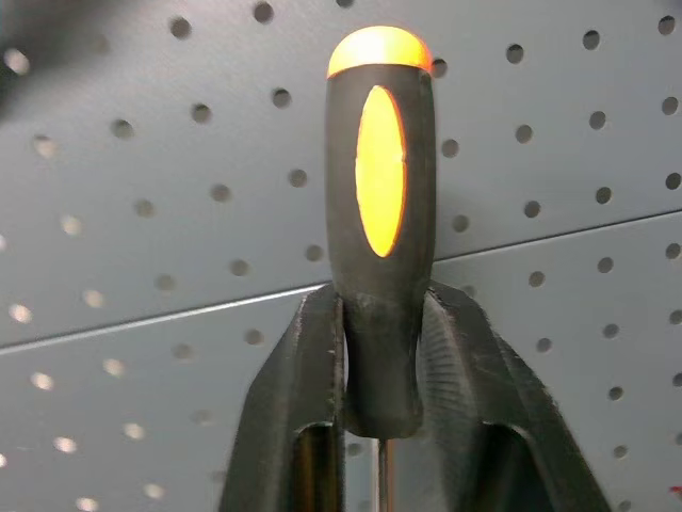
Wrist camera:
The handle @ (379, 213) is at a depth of 82 mm.
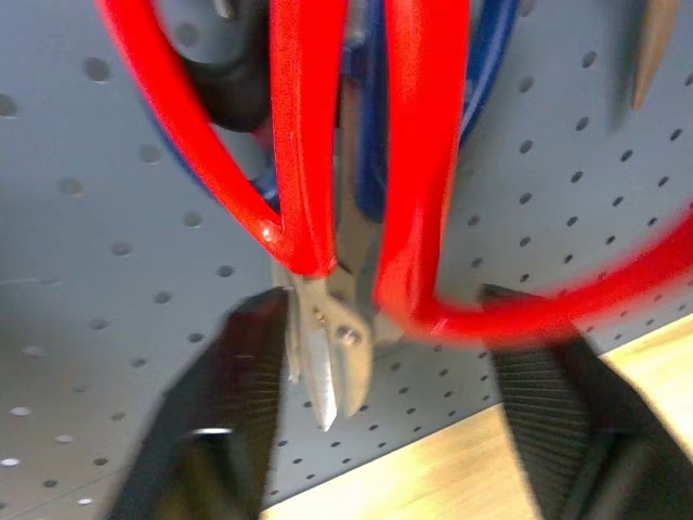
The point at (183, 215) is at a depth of 143 mm.
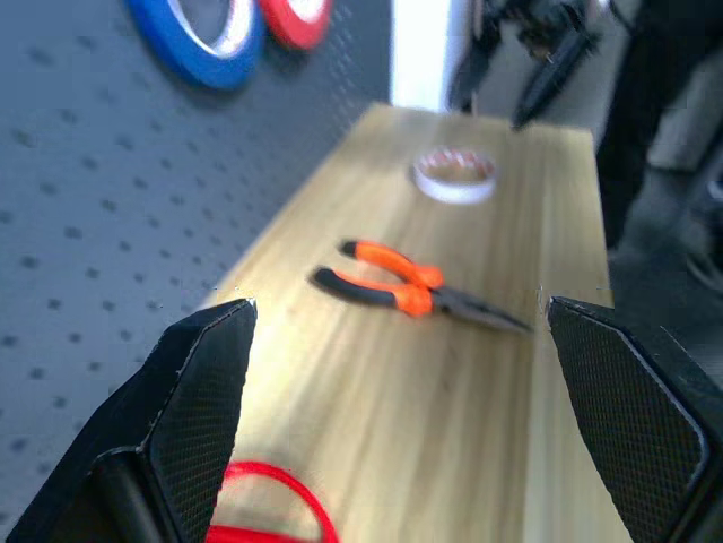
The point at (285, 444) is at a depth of 251 mm.
